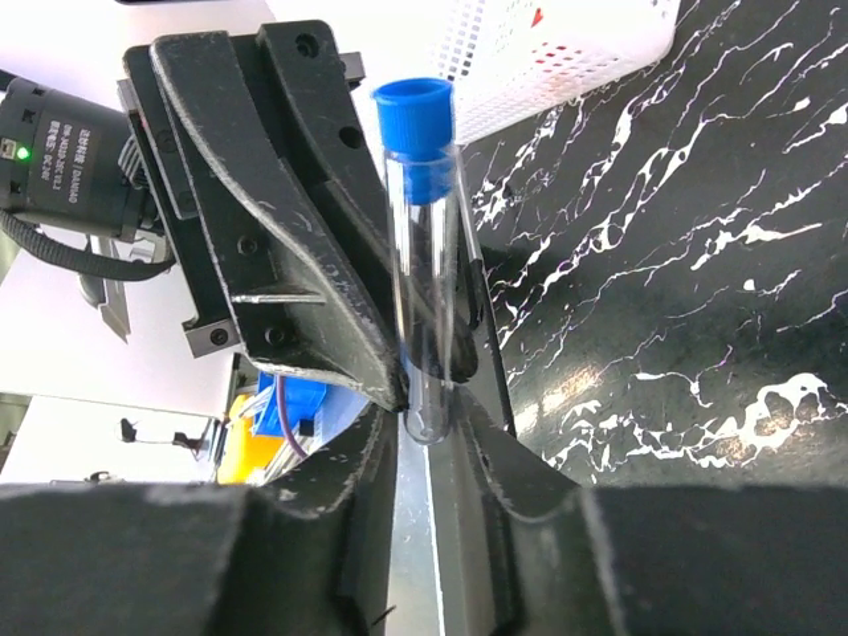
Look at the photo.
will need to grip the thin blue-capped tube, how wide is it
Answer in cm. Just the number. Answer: 1.2
